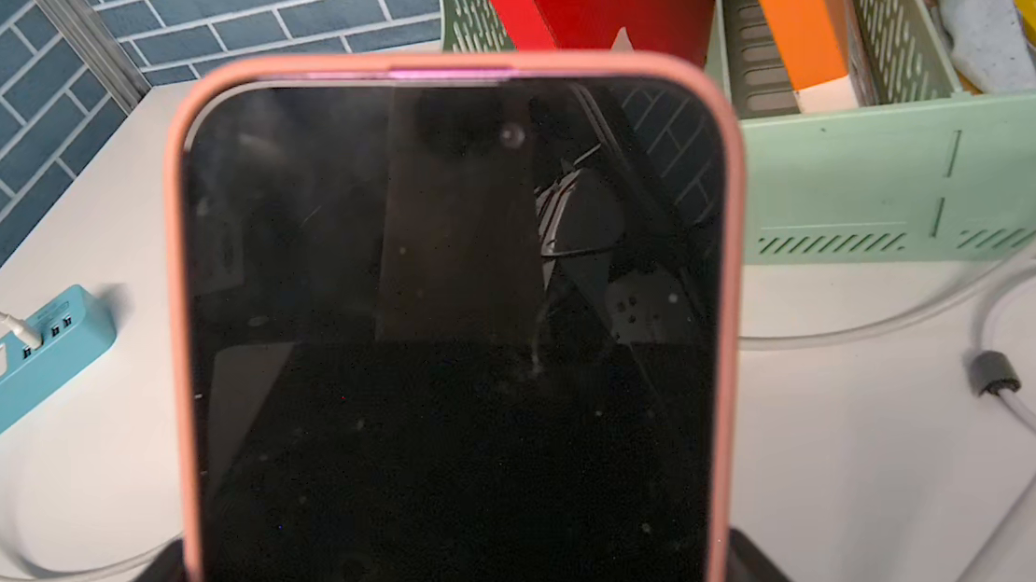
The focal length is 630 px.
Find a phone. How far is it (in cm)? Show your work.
Location: (457, 231)
Edge pixels: (176, 393), (732, 395)
Size in pixels = sqrt((732 - 176)**2 + (395 - 393)**2) = 556 px
Real size ~ 7.2 cm
Distance = focal length * real size / size in pixels = 630 * 7.2 / 556 = 8.2 cm
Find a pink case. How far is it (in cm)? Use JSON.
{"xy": [525, 64], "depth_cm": 7.7}
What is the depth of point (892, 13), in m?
0.323
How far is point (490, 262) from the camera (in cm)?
8.0
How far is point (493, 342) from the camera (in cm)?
8.1
